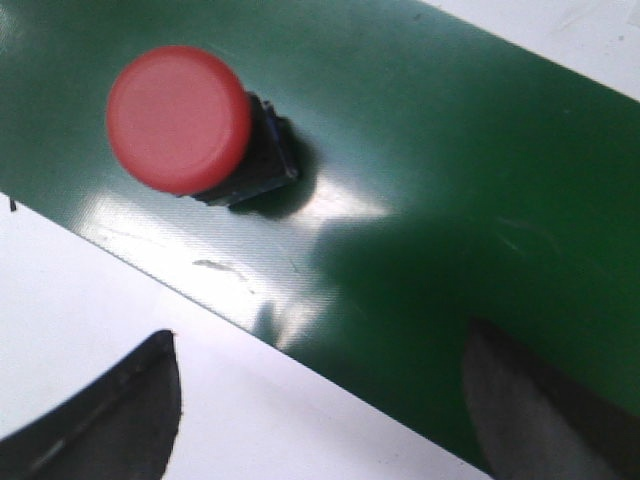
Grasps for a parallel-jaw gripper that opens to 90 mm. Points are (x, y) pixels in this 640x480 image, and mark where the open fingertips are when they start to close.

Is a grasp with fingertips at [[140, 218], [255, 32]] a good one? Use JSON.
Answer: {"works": true}

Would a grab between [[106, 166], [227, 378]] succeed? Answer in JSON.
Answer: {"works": false, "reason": "slips"}

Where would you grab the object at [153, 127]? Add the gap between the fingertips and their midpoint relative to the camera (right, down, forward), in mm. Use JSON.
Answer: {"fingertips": [[171, 224], [255, 48]], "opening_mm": 61, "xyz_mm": [-34, -29, 154]}

